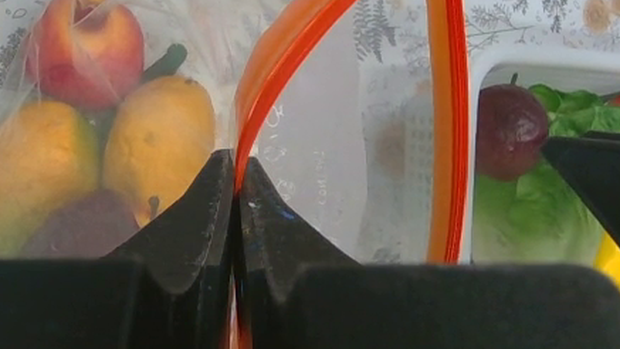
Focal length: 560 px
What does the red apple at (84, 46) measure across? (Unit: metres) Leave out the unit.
0.062
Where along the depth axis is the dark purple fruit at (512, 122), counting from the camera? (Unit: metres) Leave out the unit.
0.347
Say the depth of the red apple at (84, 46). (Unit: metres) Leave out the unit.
0.283
